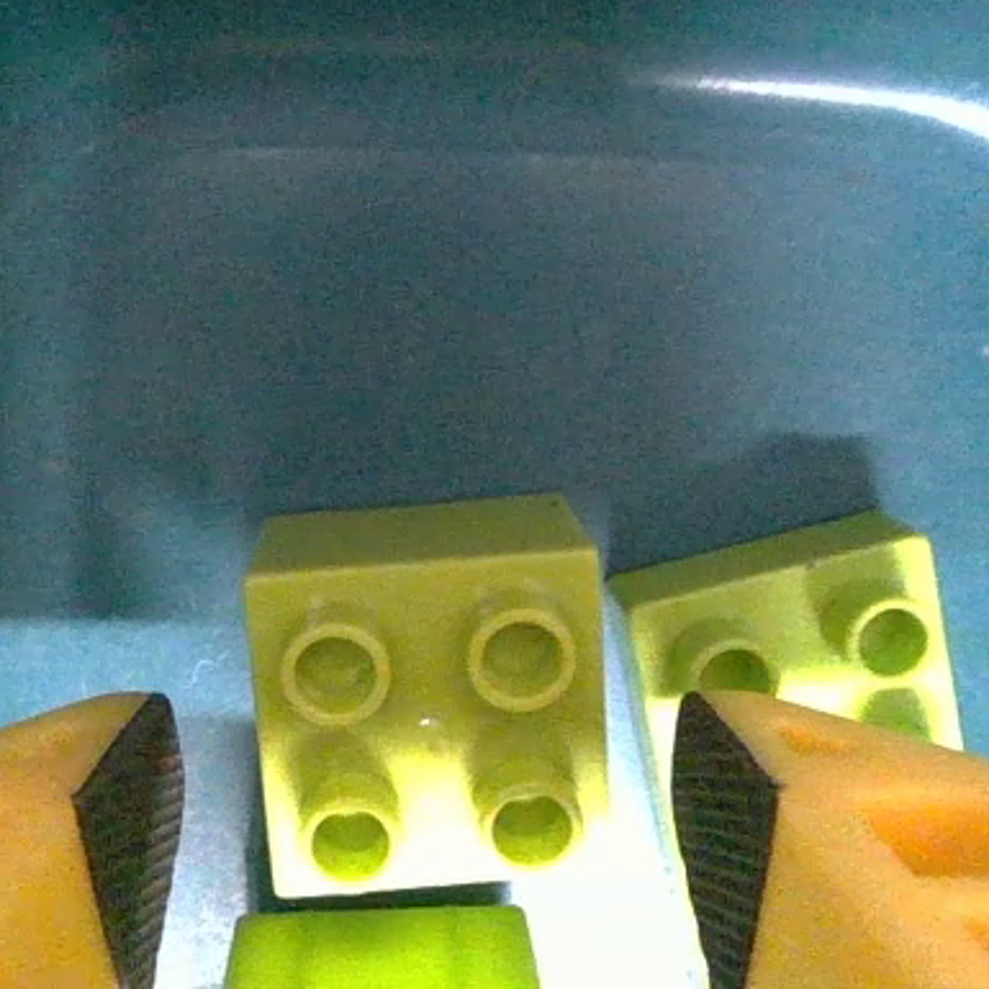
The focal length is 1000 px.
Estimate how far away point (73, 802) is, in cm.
7.0
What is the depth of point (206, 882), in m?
0.111
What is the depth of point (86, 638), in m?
0.106
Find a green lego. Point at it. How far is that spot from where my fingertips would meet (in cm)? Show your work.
Where the fingertips would meet: at (426, 740), depth ~ 9.4 cm
Green lego: at (389, 949), depth ~ 10.1 cm
Ahead = object depth - fingertip depth = 10.1 - 9.4 = 0.7 cm
Right of the fingertips ~ -0.4 cm
Down from the fingertips ~ 2.4 cm
Straight-line distance = sqrt(ahead**2 + right**2 + down**2) = sqrt(0.7**2 + (-0.4)**2 + 2.4**2) = 2.5 cm
